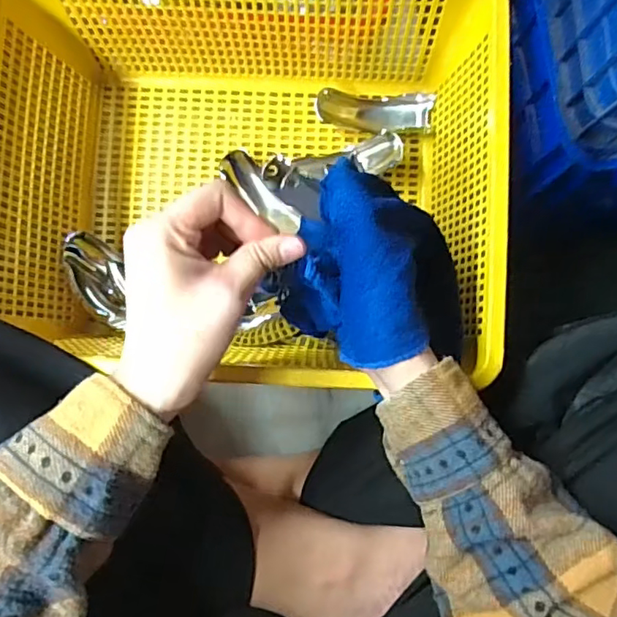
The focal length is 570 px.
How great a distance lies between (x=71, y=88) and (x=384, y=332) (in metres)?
0.382

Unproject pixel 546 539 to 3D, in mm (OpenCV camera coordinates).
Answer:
(138, 134, 328)

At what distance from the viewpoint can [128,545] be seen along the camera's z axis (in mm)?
439

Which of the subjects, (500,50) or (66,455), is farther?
(500,50)

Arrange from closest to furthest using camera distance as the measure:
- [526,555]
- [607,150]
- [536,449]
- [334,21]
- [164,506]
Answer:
[526,555], [536,449], [164,506], [334,21], [607,150]

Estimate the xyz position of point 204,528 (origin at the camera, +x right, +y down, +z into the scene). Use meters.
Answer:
(-0.085, 0.180, 0.464)

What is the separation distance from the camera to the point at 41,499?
28.2cm

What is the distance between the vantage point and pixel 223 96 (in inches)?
21.26

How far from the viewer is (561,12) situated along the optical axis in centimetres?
67.4

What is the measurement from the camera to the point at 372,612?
420 mm

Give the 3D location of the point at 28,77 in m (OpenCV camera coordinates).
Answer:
(-0.227, -0.186, 0.459)

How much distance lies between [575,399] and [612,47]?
0.387 m

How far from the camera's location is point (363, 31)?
50.7 cm

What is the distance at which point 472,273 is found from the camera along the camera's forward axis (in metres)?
0.433

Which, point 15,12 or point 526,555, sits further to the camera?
point 15,12

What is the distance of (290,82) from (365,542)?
1.346 feet

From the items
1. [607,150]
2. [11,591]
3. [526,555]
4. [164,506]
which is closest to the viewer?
[11,591]

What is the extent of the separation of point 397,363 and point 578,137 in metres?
0.483

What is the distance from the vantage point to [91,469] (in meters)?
0.287

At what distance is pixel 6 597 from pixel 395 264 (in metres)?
0.267

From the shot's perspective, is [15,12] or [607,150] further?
[607,150]

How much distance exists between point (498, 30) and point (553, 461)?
30.9 cm

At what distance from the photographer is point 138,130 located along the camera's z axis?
0.538 m
